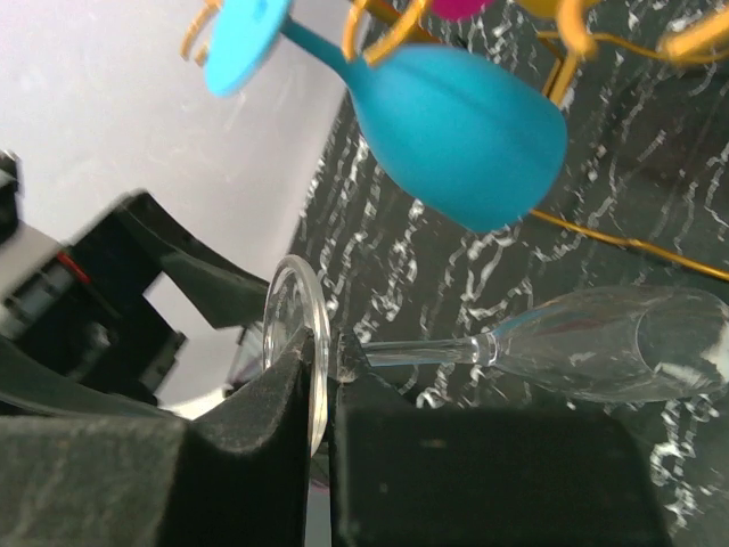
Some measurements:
1. What distance separates pixel (453, 94) from the camera (centimetres)?
approx. 22.6 cm
2. Of pixel (179, 368) and pixel (537, 255), which lies nearer to the camera?
pixel (537, 255)
3. Order pixel (401, 86) and pixel (123, 149) by distance to the camera: which is closest?
pixel (401, 86)
4. Give the depth of pixel (419, 237) relative to the camera. Answer in centimetres.
approx. 57.7 cm
5. What depth would a depth sensor at the camera report for pixel (583, 162) (centimetres)?
approx. 44.1 cm
6. How far is pixel (401, 86) from pixel (583, 162) (centimetres)?
approx. 27.9 cm
7. Between pixel (537, 255) and pixel (453, 94), what's the distance (centimetres)?
approx. 26.9 cm
8. What is the true 3D distance from pixel (179, 368) to pixel (123, 149) (centimetres)?
approx. 36.1 cm
